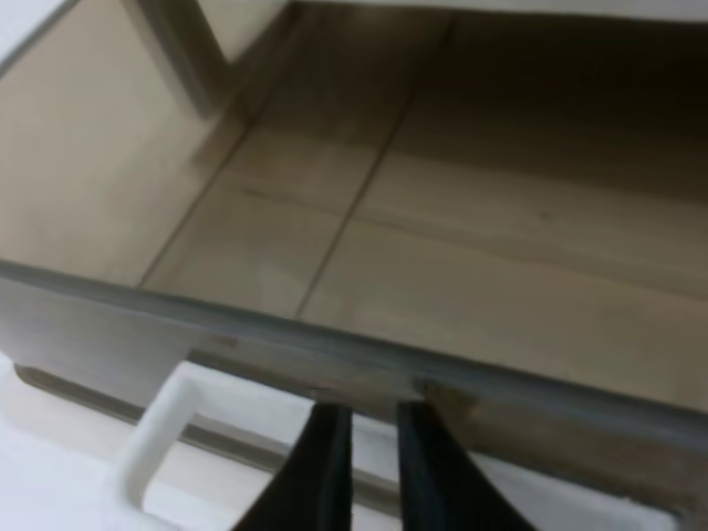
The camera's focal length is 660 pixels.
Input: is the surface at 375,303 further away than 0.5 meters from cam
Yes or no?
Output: No.
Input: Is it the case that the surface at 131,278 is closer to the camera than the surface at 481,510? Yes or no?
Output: No.
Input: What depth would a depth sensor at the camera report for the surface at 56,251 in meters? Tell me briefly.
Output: Roughly 0.235 meters from the viewpoint.
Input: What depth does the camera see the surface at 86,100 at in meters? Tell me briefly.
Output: Estimated at 0.234 meters.
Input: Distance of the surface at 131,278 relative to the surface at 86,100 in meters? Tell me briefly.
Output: Best guess: 0.066 meters.
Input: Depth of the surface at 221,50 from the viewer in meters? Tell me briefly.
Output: Roughly 0.275 meters from the viewpoint.
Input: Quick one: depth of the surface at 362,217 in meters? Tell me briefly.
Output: Approximately 0.249 meters.
